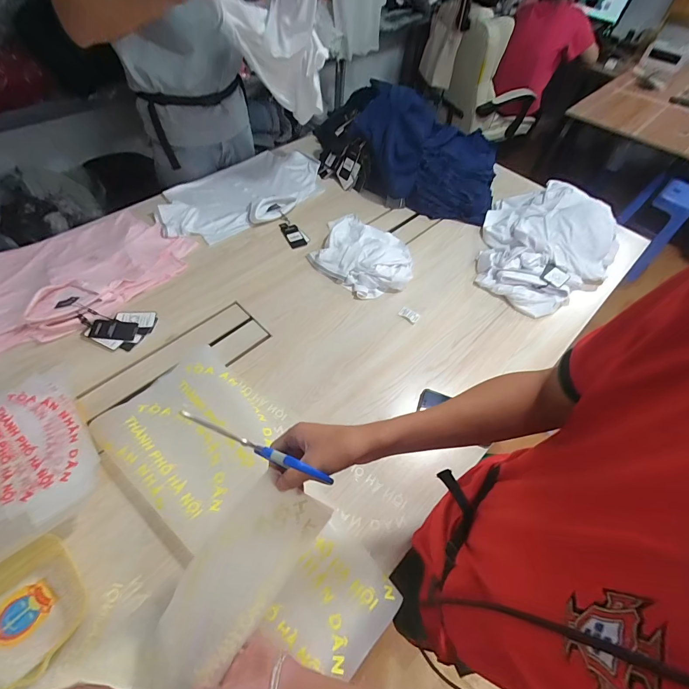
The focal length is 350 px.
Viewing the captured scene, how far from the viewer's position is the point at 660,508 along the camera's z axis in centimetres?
20.9

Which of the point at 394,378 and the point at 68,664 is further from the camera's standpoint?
the point at 394,378

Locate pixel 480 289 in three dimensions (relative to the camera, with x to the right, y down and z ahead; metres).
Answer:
(0.381, -0.154, 0.966)

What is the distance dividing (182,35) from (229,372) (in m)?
0.925

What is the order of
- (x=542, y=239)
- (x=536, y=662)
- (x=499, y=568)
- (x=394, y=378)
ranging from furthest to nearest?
(x=542, y=239)
(x=394, y=378)
(x=499, y=568)
(x=536, y=662)

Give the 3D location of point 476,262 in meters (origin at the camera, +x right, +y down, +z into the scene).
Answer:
(0.400, -0.249, 1.049)

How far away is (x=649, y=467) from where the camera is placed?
0.751 ft

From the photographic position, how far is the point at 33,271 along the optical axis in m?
0.913

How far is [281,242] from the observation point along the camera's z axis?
1.040 meters

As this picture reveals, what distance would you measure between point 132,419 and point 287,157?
1.072m

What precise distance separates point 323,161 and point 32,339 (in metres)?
1.037

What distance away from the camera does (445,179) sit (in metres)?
1.198

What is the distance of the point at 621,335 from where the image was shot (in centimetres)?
31.2

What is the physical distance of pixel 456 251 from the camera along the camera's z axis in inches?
42.65

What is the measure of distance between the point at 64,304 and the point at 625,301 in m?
1.511

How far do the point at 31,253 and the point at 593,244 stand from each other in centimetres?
160.8

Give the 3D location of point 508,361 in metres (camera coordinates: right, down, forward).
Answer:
(0.412, 0.042, 0.873)

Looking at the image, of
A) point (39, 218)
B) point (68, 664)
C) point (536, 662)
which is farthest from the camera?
point (39, 218)

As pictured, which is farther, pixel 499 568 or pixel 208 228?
pixel 208 228

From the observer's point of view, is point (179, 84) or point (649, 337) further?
point (179, 84)

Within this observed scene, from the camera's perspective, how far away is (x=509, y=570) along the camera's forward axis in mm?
315

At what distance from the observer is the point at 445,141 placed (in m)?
1.200

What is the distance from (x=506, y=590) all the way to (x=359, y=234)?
93.7 cm
